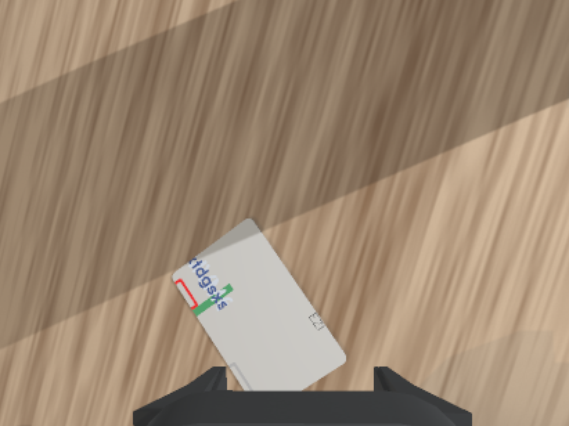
The spot at pixel 375,147 has a depth from the camera of 231 millimetres.
From where the picture was taken, the card @ 258,313 is about 241 millimetres away.
The spot at pixel 166,383 sits 252 millimetres from the camera.
Looking through the camera, the spot at pixel 320,118 is about 237 millimetres away.
From the viewpoint of this photo, the spot at pixel 427,361 is 222 millimetres away.
